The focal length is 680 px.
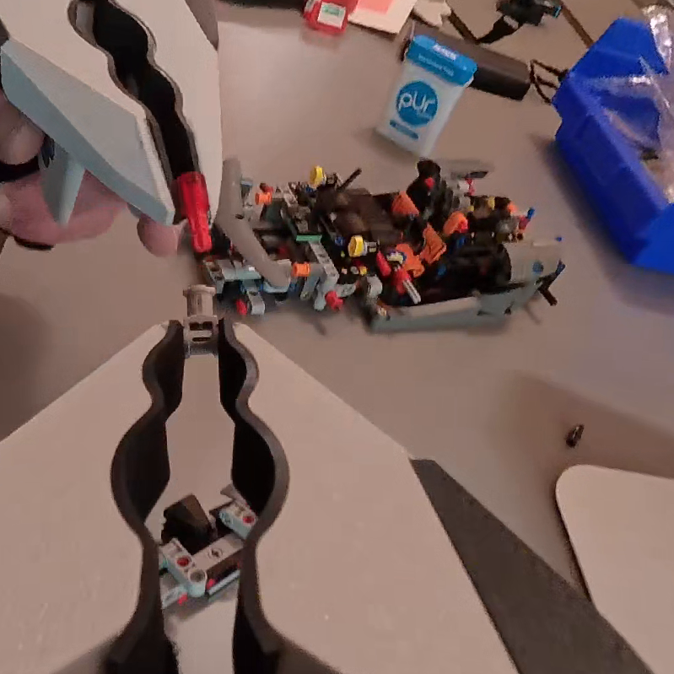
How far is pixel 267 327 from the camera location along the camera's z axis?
38.2cm

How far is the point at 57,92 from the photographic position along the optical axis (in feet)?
0.541

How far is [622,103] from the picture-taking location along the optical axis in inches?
26.72

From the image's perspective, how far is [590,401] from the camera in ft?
1.448

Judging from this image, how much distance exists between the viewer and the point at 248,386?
0.360 feet

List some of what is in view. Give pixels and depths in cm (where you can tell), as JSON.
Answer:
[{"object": "small grey sub-assembly", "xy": [203, 552], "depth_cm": 25.2}, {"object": "small grey lego pin", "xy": [197, 318]}, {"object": "small white container", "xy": [423, 100], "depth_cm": 56.4}]

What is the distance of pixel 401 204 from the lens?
18.17 inches

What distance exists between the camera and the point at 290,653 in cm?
6.7

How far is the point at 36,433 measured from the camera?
0.091m
